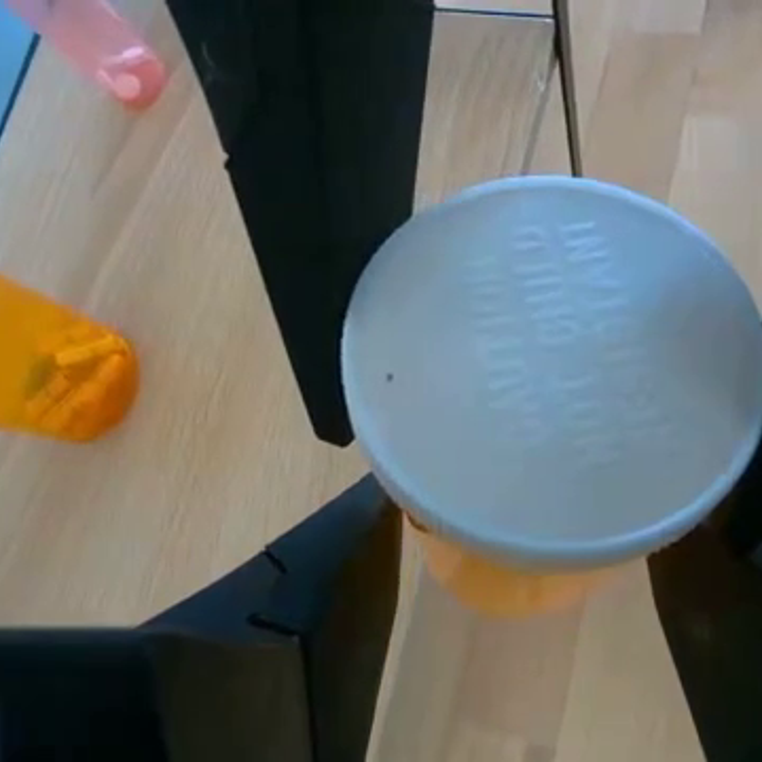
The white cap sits 4.2 cm from the gripper's fingertips.
